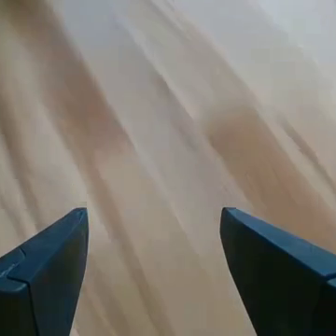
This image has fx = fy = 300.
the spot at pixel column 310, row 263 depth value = 2.7 in.
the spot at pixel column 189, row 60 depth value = 9.1 in.
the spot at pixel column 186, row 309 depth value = 7.0 in.
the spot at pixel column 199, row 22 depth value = 9.5 in.
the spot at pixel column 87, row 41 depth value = 9.6 in.
